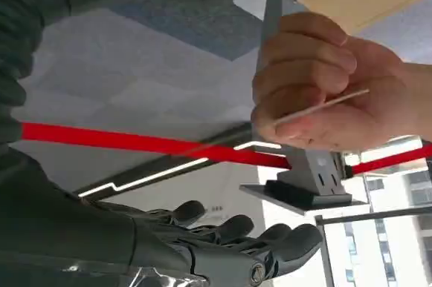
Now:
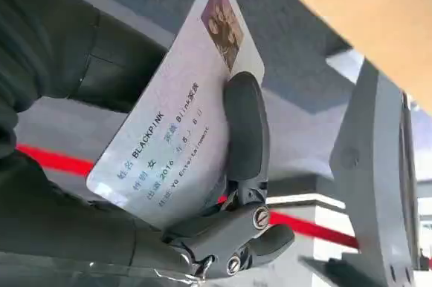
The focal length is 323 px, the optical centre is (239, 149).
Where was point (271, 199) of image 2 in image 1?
hidden
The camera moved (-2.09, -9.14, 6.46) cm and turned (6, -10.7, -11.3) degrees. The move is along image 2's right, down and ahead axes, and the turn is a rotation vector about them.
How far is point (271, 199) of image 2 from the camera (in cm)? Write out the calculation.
In image 1: hidden, so can't triangulate
Depth by eye ≈ 331.4 cm
